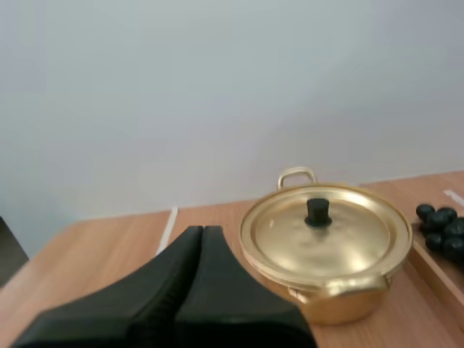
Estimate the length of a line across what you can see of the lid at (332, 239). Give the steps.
Physical size: about 16.6 cm
Edge pixels: (251, 209), (400, 265)
Apparent size = sqrt((400 - 251)^2 + (265 - 209)^2) = 159 px
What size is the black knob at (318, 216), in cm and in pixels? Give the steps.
Physical size: about 2.9 cm
Edge pixels: (318, 198), (318, 226)
Apparent size = 226 - 198 = 28 px
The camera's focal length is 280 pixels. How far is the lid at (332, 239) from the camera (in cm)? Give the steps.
Distance from the camera = focal length * physical size / apparent size = 280 * 16.6 / 159 = 29.2 cm
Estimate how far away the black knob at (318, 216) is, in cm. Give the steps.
Distance from the camera = focal length * physical size / apparent size = 280 * 2.9 / 28 = 29.0 cm
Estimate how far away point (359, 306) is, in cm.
24.7
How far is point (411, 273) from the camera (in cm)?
31.0
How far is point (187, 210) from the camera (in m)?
0.52
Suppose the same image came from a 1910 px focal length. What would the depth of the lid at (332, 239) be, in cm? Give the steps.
Distance from the camera = focal length * physical size / apparent size = 1910 * 16.6 / 159 = 199.4 cm
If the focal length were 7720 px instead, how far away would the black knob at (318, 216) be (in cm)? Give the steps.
Distance from the camera = focal length * physical size / apparent size = 7720 * 2.9 / 28 = 799.6 cm
